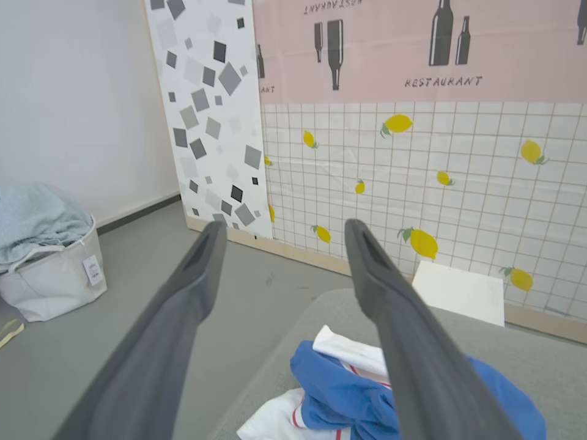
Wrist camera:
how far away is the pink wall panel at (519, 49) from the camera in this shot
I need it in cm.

Roughly 64.6 cm from the viewpoint.

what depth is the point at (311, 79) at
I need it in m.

Depth: 0.900 m.

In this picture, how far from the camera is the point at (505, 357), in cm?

38.1 cm or so.

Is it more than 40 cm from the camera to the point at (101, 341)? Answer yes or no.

yes

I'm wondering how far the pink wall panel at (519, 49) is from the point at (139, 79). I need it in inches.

63.7 in or so.

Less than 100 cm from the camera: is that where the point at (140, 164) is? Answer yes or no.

no

